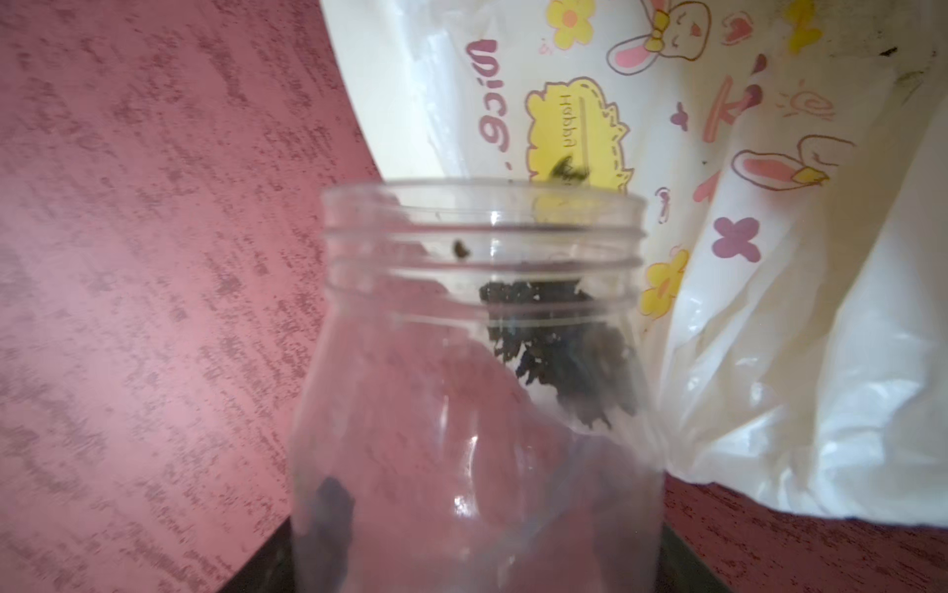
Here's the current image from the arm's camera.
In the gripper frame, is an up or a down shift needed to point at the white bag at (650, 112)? Shift up.
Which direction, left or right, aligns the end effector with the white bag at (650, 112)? Going by the photo, right.
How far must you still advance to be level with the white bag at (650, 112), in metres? Around 0.178 metres to go.
